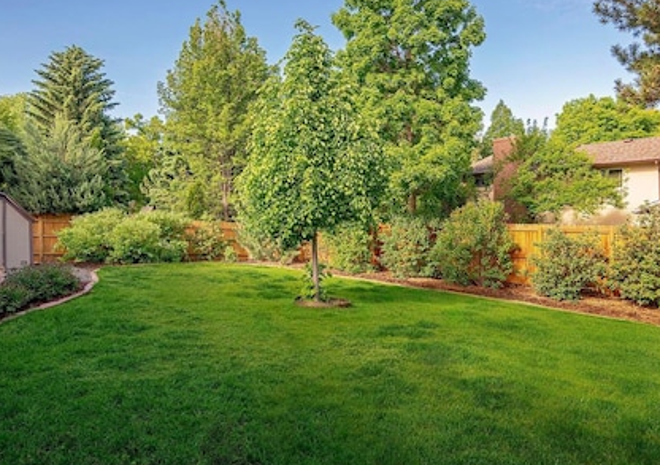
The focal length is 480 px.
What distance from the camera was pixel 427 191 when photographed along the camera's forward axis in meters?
17.2

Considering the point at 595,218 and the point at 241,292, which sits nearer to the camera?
the point at 241,292

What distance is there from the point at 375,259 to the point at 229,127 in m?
12.9

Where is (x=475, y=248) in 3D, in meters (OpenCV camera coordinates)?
(3.59, 0.39, 11.60)

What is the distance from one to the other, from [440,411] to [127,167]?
29.5 meters

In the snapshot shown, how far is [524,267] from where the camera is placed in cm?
1161

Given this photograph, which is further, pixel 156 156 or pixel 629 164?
pixel 156 156

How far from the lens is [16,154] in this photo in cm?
2124

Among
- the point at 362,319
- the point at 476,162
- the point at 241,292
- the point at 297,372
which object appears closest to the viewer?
the point at 297,372

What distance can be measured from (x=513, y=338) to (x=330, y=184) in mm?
3760

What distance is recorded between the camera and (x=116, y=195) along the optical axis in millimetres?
25710

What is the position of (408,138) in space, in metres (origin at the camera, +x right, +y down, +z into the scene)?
(2.87, -3.38, 17.13)

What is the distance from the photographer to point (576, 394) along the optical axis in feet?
13.7

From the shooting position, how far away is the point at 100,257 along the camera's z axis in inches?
660

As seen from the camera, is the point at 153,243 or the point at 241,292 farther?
the point at 153,243

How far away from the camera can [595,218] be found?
2092 cm

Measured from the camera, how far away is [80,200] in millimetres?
21141

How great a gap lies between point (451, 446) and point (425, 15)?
1630cm

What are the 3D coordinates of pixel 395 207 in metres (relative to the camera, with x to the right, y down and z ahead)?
(2.15, -0.81, 15.29)

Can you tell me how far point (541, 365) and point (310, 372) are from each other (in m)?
2.51

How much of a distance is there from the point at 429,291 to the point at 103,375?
778 cm

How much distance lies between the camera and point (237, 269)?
14.8 metres

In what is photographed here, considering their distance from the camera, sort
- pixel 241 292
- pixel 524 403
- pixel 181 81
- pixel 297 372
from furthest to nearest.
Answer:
pixel 181 81
pixel 241 292
pixel 297 372
pixel 524 403
